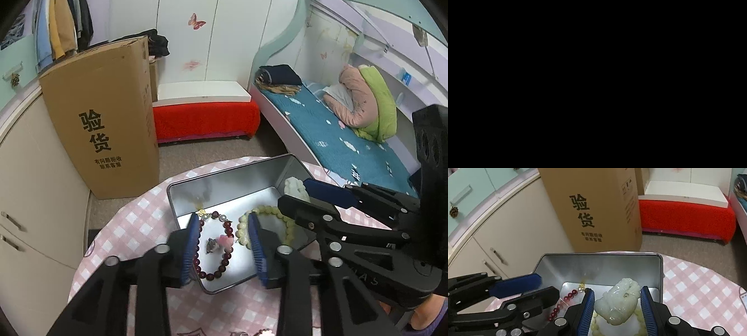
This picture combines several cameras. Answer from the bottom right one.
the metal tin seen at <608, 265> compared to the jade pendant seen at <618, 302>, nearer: jade pendant
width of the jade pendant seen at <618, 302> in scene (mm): 28
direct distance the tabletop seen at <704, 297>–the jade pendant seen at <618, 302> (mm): 123
